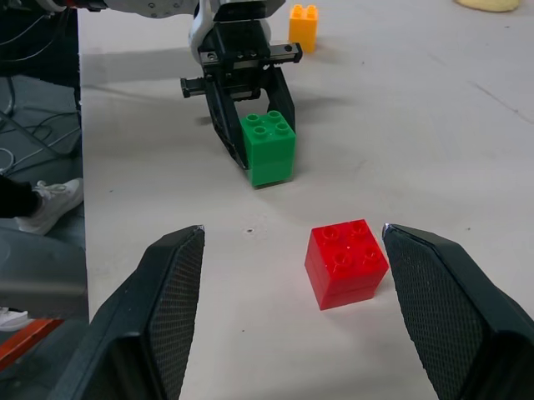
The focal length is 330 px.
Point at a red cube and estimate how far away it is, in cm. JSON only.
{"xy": [346, 262], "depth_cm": 16.0}
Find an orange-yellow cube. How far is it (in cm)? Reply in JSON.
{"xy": [303, 25], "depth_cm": 35.5}
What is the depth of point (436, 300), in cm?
7.3
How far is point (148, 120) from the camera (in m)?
0.288
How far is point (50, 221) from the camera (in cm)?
110.0
